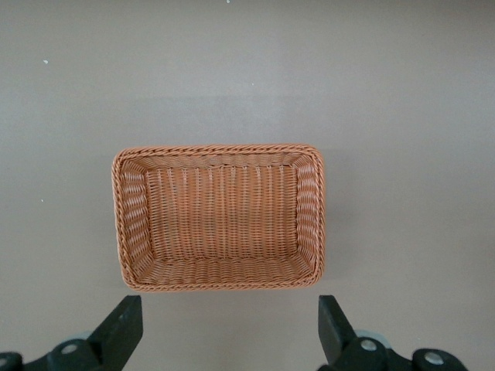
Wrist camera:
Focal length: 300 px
Measured only along the gripper's pointing direction, how far away from the fingertips is the brown basket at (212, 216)?
384 millimetres

Which side of the fingers is the brown basket on, and how far over?
left: 59 millimetres

